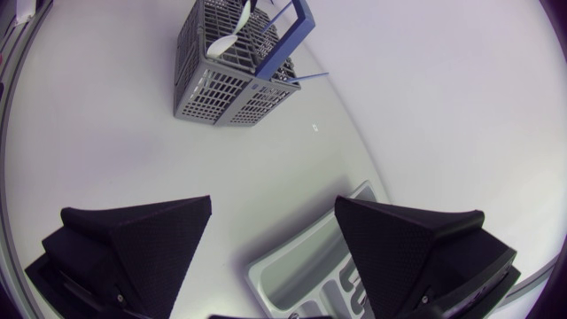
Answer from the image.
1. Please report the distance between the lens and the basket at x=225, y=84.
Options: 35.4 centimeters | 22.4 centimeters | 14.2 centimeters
22.4 centimeters
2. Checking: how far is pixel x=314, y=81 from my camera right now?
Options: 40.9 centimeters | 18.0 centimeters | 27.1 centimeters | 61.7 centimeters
61.7 centimeters
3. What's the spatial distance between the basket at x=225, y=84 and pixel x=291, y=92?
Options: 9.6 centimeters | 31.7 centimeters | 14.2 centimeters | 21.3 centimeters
9.6 centimeters
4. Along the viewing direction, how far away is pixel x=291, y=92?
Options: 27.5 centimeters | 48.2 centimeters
27.5 centimeters
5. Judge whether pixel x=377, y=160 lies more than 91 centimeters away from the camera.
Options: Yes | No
No
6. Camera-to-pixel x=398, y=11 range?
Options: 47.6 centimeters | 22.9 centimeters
47.6 centimeters
